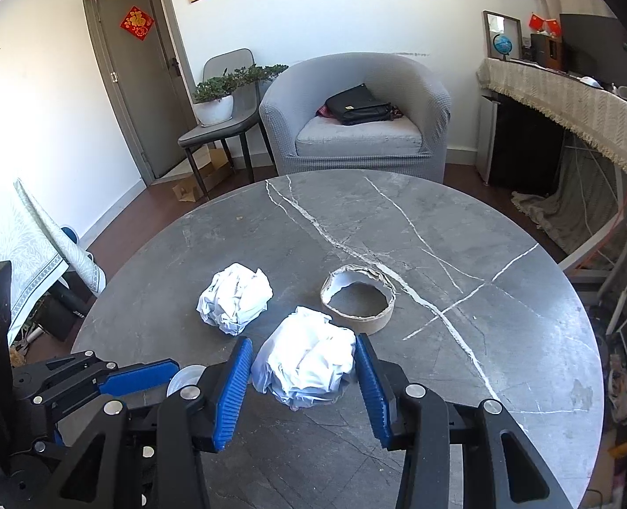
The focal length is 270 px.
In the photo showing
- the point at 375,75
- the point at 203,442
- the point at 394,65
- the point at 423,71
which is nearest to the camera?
the point at 203,442

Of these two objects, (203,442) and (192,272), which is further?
(192,272)

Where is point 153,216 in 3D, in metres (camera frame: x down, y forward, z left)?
(-0.265, 1.553, 1.051)

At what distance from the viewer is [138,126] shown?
5.945 feet

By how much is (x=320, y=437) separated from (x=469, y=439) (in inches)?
3.51

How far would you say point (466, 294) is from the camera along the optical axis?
176mm

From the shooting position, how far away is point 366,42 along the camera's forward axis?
42.85 inches

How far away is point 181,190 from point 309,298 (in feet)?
5.693

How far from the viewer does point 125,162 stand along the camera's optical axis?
179.5 cm

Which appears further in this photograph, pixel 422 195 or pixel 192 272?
pixel 422 195

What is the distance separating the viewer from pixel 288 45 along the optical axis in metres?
1.168

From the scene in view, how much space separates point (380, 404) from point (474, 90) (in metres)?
1.677

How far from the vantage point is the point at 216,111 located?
1.186 m

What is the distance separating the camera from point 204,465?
11.3 cm

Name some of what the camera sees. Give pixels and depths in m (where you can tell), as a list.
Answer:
- cardboard ring (358, 299)
- counter (501, 325): 0.151 m
- crumpled paper ball (309, 363): 0.098 m

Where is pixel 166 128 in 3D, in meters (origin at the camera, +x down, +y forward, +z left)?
(-1.237, 2.111, 1.382)

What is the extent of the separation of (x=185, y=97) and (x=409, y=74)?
91.90 inches

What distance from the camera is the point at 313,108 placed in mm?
1176
